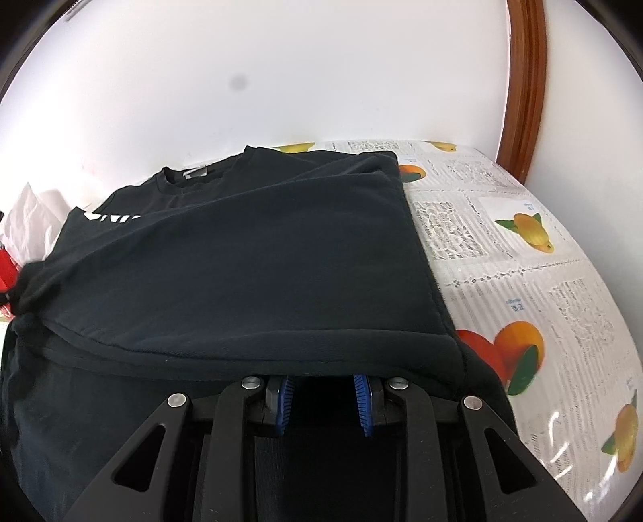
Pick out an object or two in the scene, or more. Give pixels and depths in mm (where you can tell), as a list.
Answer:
- tablecloth [543, 281]
- sweatshirt [241, 257]: 163 mm

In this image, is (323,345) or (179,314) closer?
(323,345)

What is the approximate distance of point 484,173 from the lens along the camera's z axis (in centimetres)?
28.3

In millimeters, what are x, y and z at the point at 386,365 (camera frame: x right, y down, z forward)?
(24, 36, 90)

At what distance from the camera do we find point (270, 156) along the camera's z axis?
29.5 cm

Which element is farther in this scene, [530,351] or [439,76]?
[439,76]

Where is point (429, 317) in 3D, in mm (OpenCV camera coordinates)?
(54, 23, 120)

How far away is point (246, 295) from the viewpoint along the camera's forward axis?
14.5cm

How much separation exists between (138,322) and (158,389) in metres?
0.053

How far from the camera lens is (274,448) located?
9.6 cm

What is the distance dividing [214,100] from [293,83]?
129mm

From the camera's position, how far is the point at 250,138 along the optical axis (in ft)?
1.160

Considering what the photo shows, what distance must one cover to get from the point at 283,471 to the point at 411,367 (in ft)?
0.258

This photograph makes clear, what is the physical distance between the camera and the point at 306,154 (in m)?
0.299

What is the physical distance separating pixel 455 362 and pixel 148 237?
250 mm

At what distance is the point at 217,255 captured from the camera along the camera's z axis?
0.551ft

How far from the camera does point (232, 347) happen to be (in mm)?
102

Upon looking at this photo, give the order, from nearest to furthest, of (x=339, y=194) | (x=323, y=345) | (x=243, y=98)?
(x=323, y=345) < (x=339, y=194) < (x=243, y=98)
